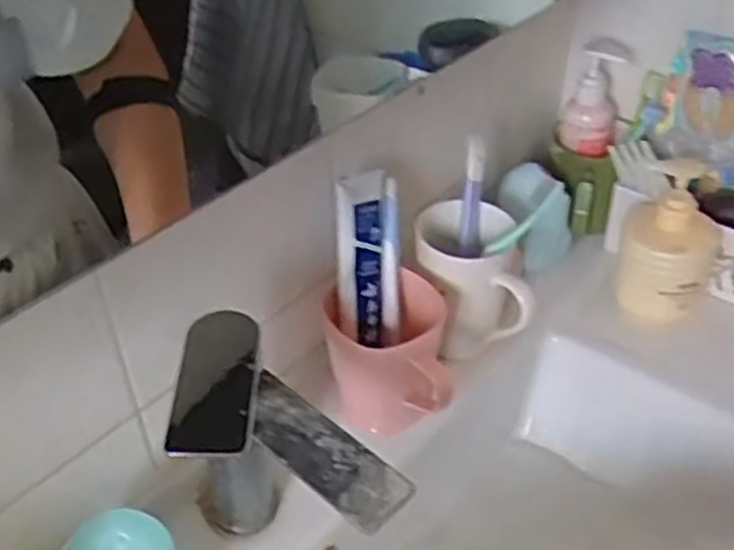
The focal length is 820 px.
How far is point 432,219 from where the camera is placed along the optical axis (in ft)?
2.232

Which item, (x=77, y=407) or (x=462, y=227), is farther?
(x=462, y=227)

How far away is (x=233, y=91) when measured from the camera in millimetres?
1054

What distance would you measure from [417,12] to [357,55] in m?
0.084

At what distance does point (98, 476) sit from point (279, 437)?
0.161 meters

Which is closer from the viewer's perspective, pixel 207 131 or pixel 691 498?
pixel 691 498

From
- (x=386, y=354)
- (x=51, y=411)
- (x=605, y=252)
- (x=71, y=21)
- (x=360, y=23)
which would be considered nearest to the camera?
(x=51, y=411)

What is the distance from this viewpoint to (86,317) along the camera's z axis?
500mm

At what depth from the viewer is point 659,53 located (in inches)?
30.79

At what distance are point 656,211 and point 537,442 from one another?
0.220m

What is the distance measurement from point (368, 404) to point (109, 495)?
19.9cm

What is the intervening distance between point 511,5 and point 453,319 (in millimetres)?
408

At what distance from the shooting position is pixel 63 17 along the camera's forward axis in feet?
2.078

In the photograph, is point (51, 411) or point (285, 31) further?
point (285, 31)

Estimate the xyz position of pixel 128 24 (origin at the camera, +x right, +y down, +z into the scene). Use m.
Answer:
(-0.210, -0.222, 0.710)

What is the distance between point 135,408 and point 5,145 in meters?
0.276

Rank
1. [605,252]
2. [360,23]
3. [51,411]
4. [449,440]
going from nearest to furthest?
[51,411] → [449,440] → [605,252] → [360,23]

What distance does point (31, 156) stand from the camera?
0.747m

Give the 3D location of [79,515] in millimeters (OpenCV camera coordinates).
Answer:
(-193, 162, 538)

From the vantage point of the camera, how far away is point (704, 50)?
0.724 m

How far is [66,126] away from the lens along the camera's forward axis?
0.852 metres

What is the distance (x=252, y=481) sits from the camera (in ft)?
1.837

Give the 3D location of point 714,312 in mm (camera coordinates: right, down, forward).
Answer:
(323, 35, 777)
